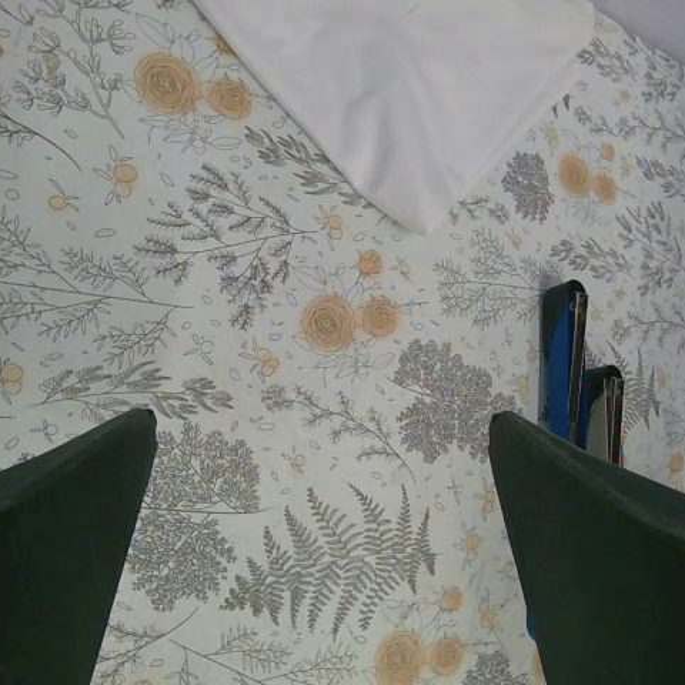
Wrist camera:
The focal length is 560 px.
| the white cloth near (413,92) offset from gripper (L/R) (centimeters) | right by 6.3 |
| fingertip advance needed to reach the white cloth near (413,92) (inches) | 12.7 |
